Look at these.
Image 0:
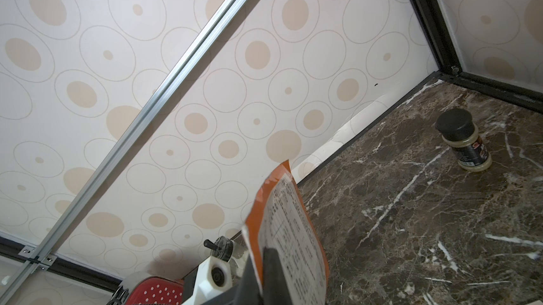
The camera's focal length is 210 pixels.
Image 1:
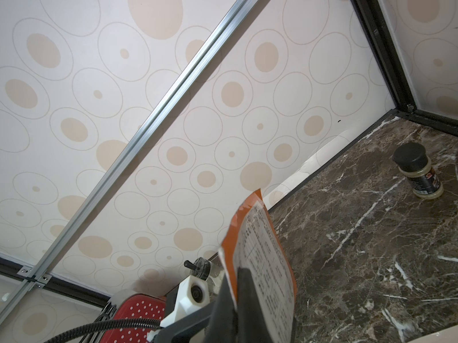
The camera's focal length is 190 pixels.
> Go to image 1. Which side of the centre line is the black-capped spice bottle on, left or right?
Right
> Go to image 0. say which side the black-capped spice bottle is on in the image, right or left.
Right
